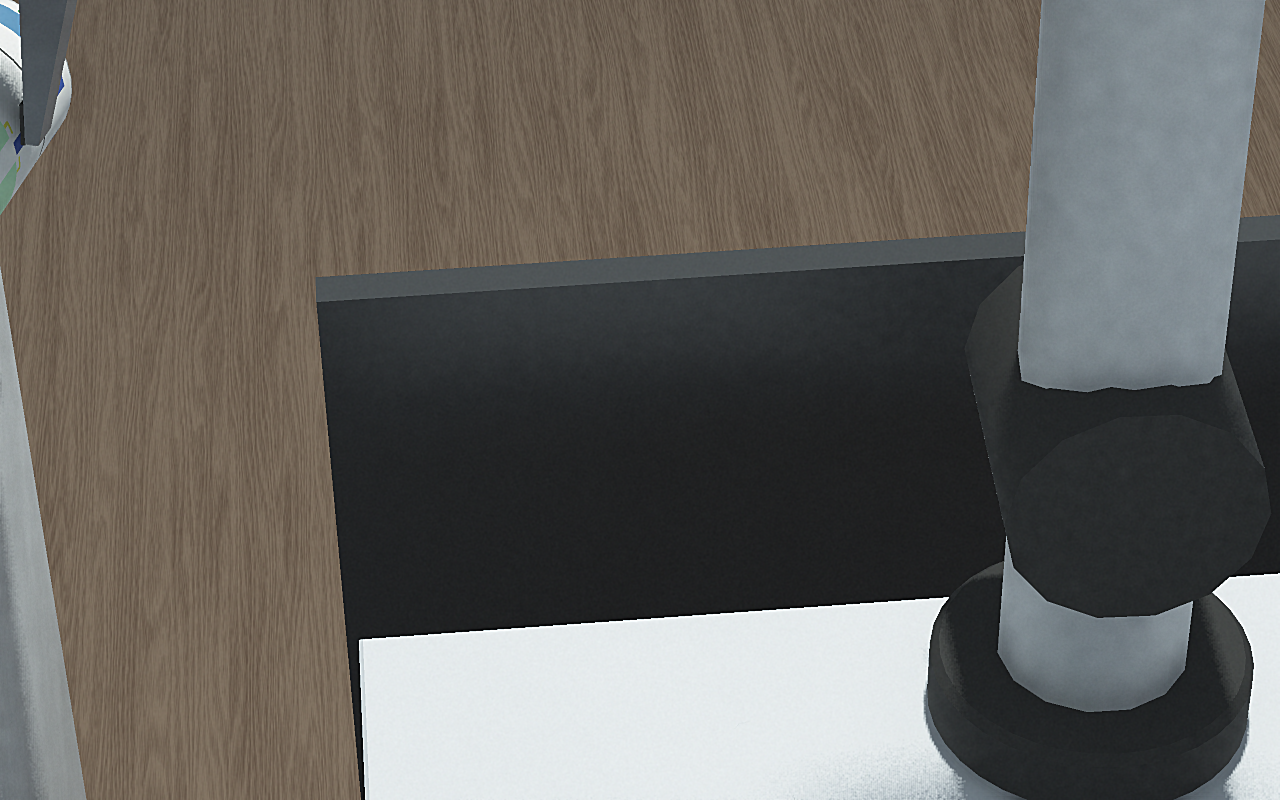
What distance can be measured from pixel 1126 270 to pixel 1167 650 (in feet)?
0.697

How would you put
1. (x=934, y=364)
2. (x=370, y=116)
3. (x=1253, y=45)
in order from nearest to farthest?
(x=1253, y=45), (x=934, y=364), (x=370, y=116)

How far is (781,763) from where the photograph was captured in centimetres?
147.1

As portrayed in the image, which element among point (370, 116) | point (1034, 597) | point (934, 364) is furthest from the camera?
point (370, 116)

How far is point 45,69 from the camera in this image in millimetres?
1237

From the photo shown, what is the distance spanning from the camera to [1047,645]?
143.0cm

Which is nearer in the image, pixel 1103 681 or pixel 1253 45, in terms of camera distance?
pixel 1253 45

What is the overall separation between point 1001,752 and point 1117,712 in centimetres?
5.4

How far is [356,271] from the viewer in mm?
3022

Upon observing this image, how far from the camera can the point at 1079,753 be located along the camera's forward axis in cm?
142.4

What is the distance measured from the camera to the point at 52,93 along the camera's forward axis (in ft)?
4.100

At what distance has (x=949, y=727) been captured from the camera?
146.4cm

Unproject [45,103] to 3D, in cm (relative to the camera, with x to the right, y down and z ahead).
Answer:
(-22.3, -11.1, 124.6)

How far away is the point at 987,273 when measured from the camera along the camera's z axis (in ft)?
5.240

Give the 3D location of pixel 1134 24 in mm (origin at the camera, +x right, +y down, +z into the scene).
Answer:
(183, -139, 1230)

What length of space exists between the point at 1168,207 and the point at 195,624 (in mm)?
1500

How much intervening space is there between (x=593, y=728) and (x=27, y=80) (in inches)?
16.49

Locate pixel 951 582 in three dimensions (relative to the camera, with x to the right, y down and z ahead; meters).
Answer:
(0.161, 0.094, 1.718)

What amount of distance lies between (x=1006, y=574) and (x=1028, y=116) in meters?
1.814

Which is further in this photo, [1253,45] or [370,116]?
[370,116]

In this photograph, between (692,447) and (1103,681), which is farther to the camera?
(692,447)

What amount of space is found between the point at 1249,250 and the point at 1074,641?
0.274m

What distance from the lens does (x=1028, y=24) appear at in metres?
3.339
